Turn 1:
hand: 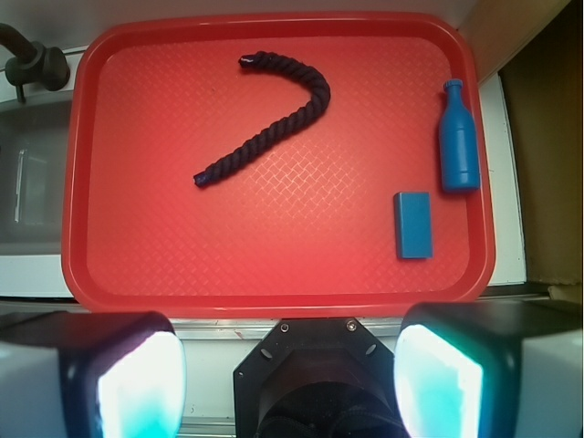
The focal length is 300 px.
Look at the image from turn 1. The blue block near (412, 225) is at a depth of 29cm.
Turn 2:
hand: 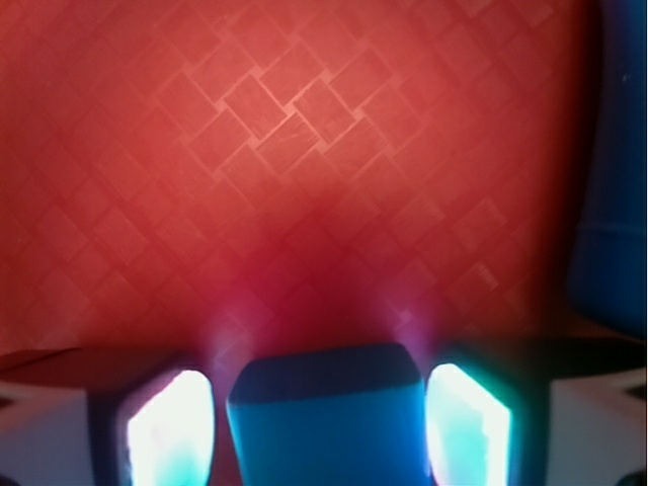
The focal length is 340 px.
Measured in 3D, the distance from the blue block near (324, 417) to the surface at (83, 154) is 7cm.
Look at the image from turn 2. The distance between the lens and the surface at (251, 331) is 7cm.
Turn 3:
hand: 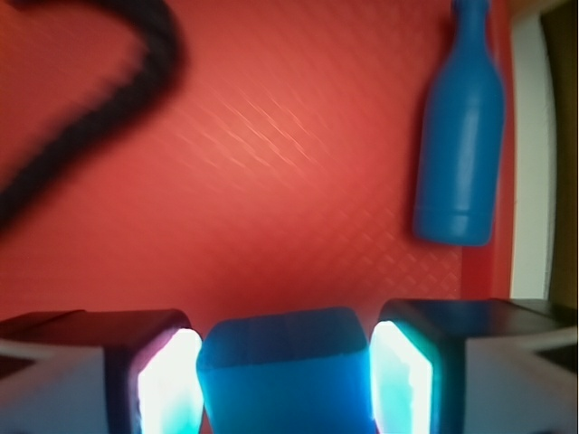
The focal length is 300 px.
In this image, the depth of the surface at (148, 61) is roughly 13cm.
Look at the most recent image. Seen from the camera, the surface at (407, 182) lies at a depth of 16cm.
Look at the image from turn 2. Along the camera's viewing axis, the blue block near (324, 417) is 5cm out.
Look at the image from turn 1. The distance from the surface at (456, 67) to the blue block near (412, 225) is 18cm.
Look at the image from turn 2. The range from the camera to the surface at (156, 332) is 7cm.
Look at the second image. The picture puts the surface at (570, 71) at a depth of 6cm.
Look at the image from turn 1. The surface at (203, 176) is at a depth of 30cm.
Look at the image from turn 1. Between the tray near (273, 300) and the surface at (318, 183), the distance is 12cm.
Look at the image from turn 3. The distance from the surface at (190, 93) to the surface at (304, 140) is 6cm.
